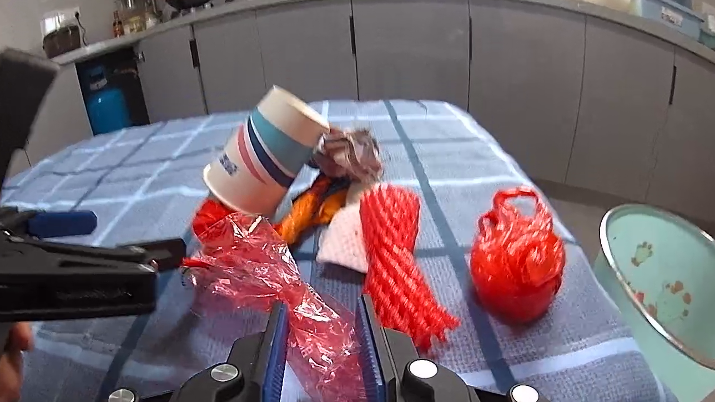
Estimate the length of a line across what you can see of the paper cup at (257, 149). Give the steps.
True size ≈ 5.5 cm
Edges: (234, 132), (295, 176)
Size in pixels = √((295 - 234)² + (176 - 132)²) = 75 px
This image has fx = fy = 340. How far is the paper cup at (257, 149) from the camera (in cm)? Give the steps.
Distance = focal length × true size / size in pixels = 340 × 5.5 / 75 = 24.9 cm
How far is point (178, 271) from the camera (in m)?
0.236
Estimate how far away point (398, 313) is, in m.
0.150
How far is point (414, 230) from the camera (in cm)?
19.6
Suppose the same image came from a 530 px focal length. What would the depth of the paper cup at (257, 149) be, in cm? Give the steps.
Distance = focal length × true size / size in pixels = 530 × 5.5 / 75 = 38.9 cm
